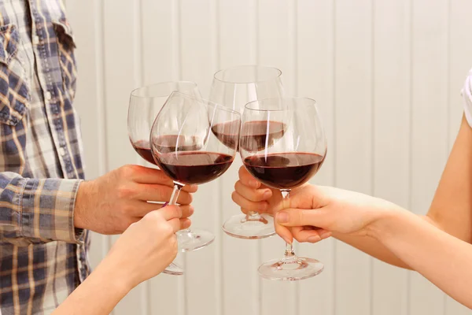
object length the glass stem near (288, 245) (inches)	3.1
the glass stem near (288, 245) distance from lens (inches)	40.7
